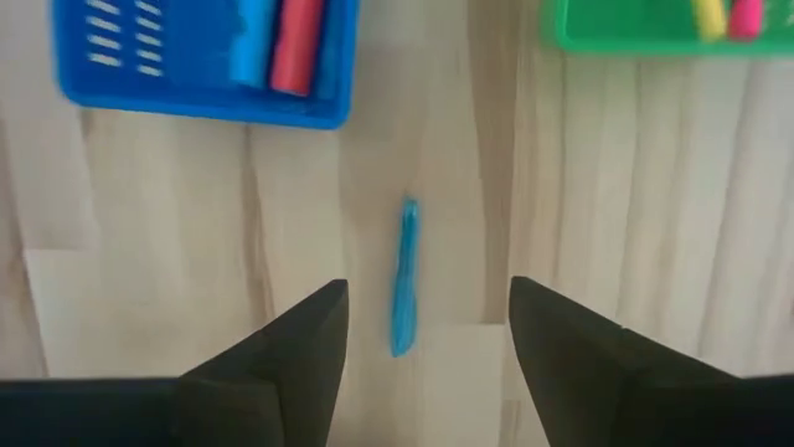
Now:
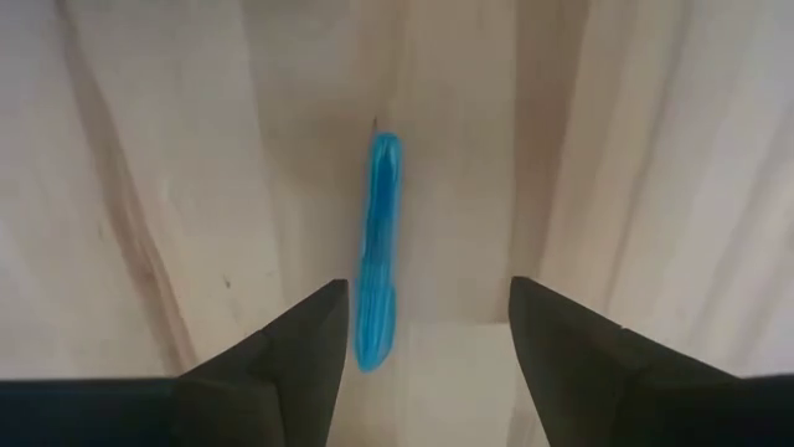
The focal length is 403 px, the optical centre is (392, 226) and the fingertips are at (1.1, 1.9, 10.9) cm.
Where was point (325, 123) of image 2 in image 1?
[377, 192]
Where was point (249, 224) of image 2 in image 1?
[328, 251]
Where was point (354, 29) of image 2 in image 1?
[396, 144]
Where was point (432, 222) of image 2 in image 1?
[439, 250]
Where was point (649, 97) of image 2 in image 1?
[557, 174]
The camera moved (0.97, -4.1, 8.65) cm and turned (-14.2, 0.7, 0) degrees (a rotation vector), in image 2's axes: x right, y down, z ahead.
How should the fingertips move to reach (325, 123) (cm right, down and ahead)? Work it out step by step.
Match in image 1: (377, 192)
Lens distortion: small
Without the rotation = (377, 192) rotated by (14.2, -0.7, 0) degrees = (371, 87)
Parallax in x = 371 - 325 = 46 px
Pixels from centre = 371 - 392 = -21 px
Depth = (focal length * move right - pixels from centre * move ahead) / parallax = (403 * 0.97 - (-21) * 8.65) / 46 = (390.91 - (-181.65)) / 46 = 572.56 / 46 = 12.4 cm
Right of the camera = (x - centre x) * depth / focal length = (325 - 392) * 12.4 / 403 = -2.1 cm
Down from the camera = (y - centre y) * depth / focal length = (123 - 226) * 12.4 / 403 = -3.2 cm
Offset = (right, down, depth) - fingertips = (-2.1, -3.2, 12.4) - (1.1, 1.9, 10.9) = (-3.2, -5.1, 1.5) cm
If I closed now, would that point be between the fingertips? no
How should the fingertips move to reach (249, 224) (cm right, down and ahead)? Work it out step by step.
Match in image 1: (328, 251)
Lens distortion: small
Without the rotation = (328, 251) rotated by (14.2, -0.7, 0) degrees = (322, 150)
Parallax in y = 150 - 224 = -74 px
Pixels from centre = 150 - 226 = -76 px
Depth = (focal length * move down - pixels from centre * move ahead) / parallax = (403 * (-4.1) - (-76) * 8.65) / (-74) = (-1652.3 - (-657.4)) / (-74) = -994.9 / (-74) = 13.4 cm
Right of the camera = (x - centre x) * depth / focal length = (249 - 392) * 13.4 / 403 = -4.8 cm
Down from the camera = (y - centre y) * depth / focal length = (224 - 226) * 13.4 / 403 = -0.1 cm
Offset = (right, down, depth) - fingertips = (-4.8, -0.1, 13.4) - (1.1, 1.9, 10.9) = (-5.9, -2.0, 2.5) cm
If I closed now, would that point be between the fingertips? no
